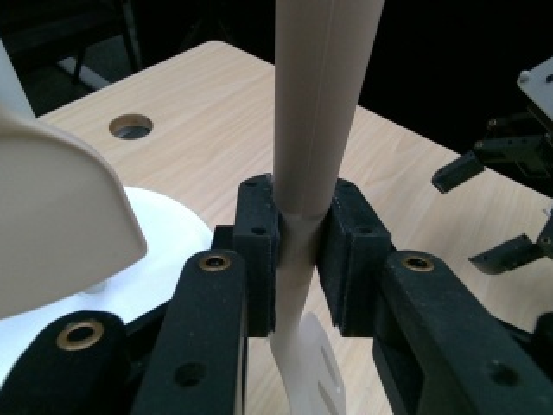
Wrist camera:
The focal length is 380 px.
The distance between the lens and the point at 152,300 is 11 inches.
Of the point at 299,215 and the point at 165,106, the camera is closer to the point at 299,215.
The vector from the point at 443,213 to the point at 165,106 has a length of 14 inches.
